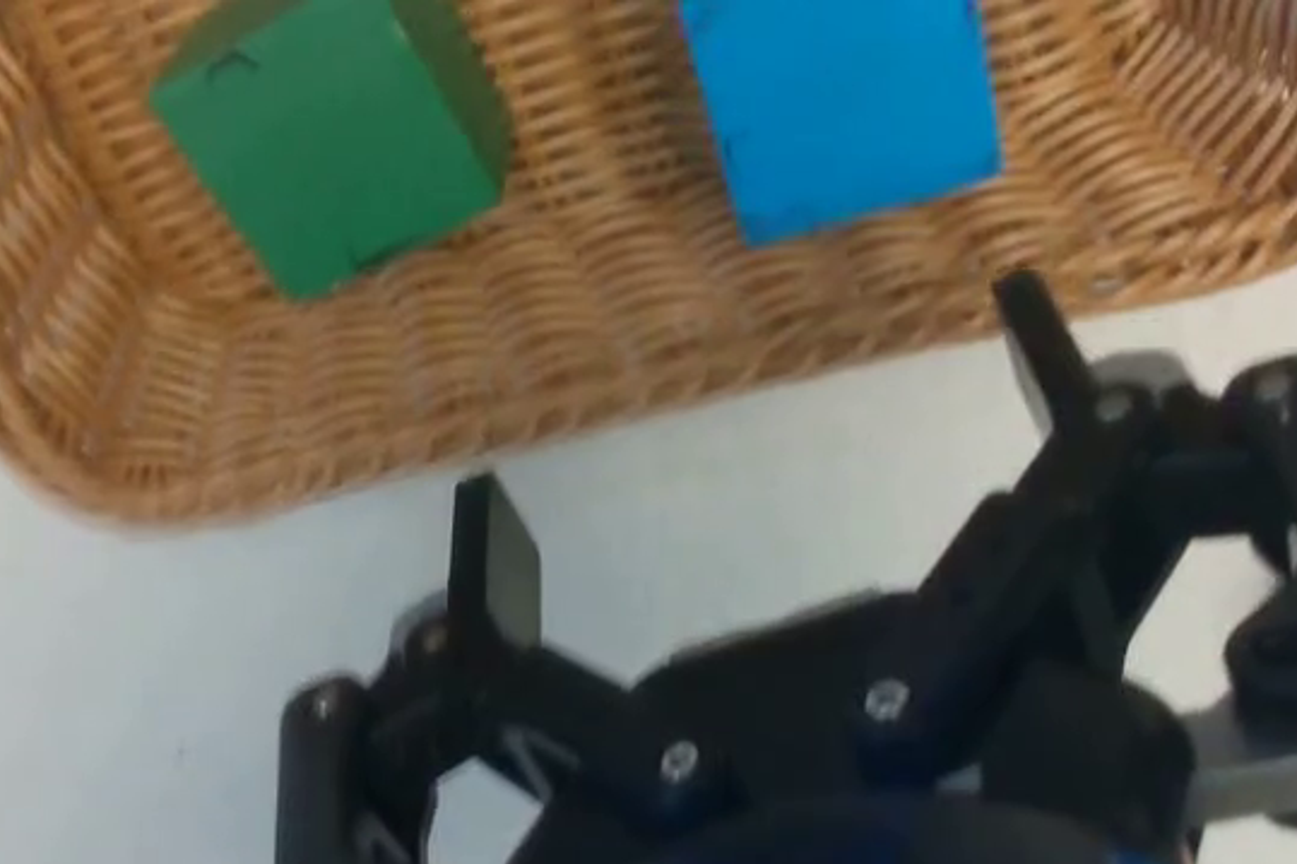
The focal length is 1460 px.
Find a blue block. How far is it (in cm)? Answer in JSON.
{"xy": [838, 99], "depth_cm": 18.6}
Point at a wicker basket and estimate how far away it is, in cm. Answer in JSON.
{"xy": [135, 364], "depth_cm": 34.4}
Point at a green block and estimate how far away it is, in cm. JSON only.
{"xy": [333, 131], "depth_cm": 27.9}
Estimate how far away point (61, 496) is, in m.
0.331
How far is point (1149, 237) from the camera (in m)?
0.296
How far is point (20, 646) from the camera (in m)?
0.449
